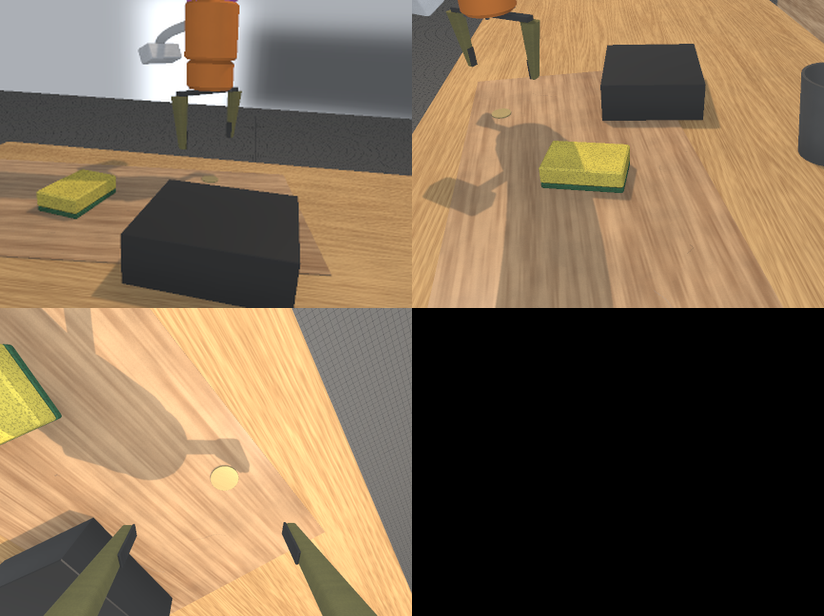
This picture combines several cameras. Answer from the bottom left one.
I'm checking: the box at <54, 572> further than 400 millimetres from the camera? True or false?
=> False
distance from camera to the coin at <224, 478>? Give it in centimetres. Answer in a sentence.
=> Relative to the camera, the coin at <224, 478> sits at a depth of 18.8 centimetres.
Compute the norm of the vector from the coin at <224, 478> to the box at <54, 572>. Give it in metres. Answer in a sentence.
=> The box at <54, 572> lies at a distance from the coin at <224, 478> of about 0.159 metres.
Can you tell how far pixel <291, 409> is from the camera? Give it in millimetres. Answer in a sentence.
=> Measured from the camera, pixel <291, 409> is 163 millimetres away.
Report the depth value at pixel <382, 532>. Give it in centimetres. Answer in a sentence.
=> The estimated depth of pixel <382, 532> from the camera is 21.5 centimetres.
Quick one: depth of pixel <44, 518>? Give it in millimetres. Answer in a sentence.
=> The distance between the lens and pixel <44, 518> is 217 millimetres.
